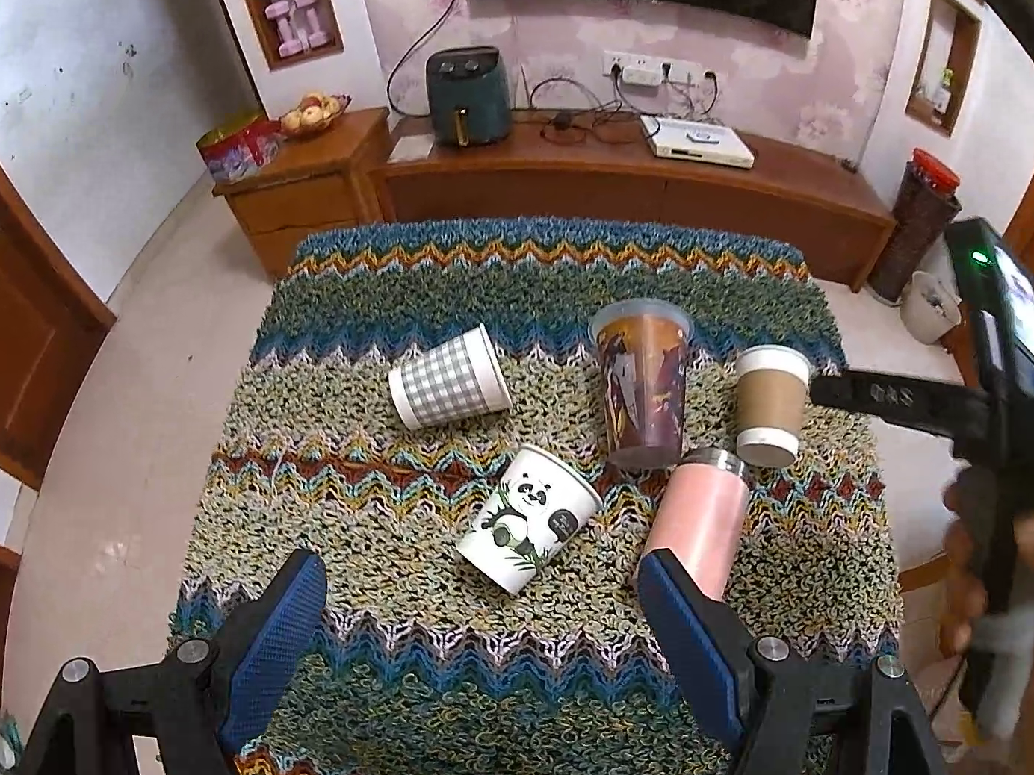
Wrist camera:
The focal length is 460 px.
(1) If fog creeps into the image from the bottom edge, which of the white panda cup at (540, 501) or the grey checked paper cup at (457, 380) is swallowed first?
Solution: The white panda cup.
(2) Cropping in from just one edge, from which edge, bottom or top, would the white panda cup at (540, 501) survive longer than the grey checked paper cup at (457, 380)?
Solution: Top.
